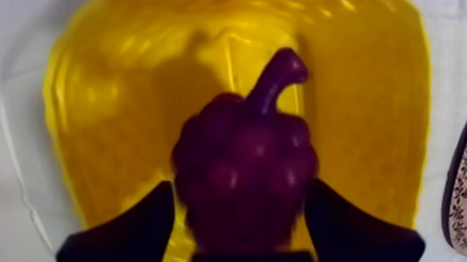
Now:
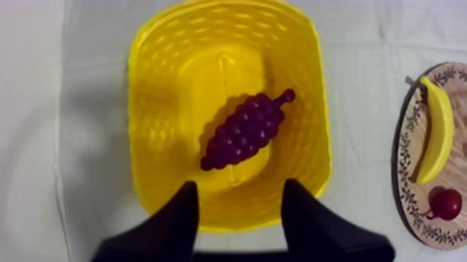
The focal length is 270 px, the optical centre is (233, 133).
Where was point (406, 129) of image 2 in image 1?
out of view
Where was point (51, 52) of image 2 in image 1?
out of view
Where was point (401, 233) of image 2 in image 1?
[440, 246]
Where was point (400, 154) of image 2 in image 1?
[462, 170]
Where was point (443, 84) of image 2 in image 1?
out of view
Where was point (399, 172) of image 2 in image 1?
[456, 191]
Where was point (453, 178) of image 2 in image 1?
out of view
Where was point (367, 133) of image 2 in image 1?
[431, 144]
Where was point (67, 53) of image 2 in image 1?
out of view
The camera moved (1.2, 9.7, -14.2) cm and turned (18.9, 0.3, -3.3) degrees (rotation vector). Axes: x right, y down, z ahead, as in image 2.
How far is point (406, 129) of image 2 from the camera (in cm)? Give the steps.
In image 1: out of view, so can't triangulate
Depth by eye ≈ 33.9 cm
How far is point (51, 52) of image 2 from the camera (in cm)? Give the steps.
In image 1: out of view, so can't triangulate
Depth by eye ≈ 35.5 cm
